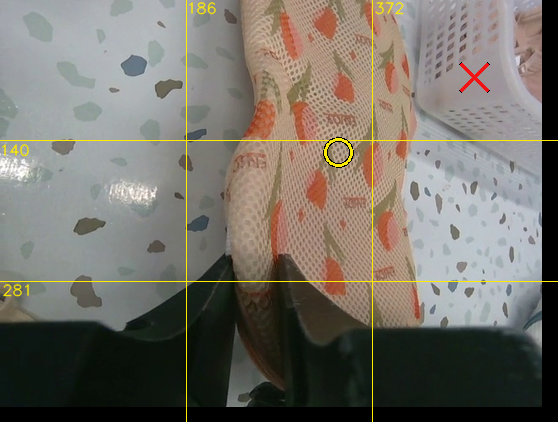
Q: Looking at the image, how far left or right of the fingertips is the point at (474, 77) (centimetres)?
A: 16.8 right
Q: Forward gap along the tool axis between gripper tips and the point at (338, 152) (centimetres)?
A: 8.1
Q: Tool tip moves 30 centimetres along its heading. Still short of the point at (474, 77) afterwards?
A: no
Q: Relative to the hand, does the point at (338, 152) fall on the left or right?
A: right
